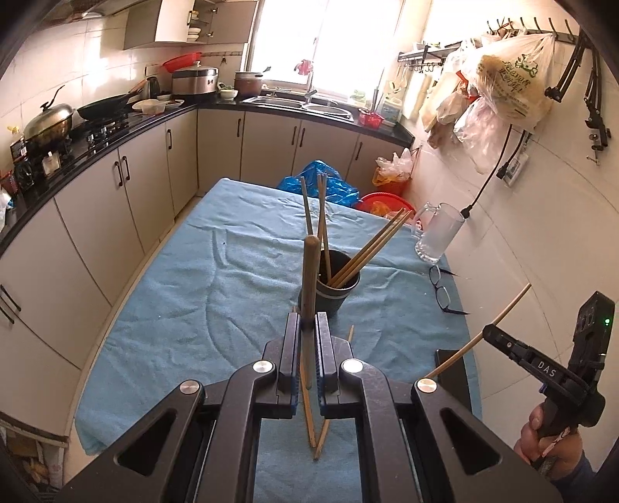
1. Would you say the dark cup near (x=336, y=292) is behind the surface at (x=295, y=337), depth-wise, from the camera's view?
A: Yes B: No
A
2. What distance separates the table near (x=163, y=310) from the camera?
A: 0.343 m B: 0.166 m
A
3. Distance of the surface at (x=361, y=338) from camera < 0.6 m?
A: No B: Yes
B
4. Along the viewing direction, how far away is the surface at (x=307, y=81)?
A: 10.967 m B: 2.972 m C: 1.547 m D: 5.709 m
C
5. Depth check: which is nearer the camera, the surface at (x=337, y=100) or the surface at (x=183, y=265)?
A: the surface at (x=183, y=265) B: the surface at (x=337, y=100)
A
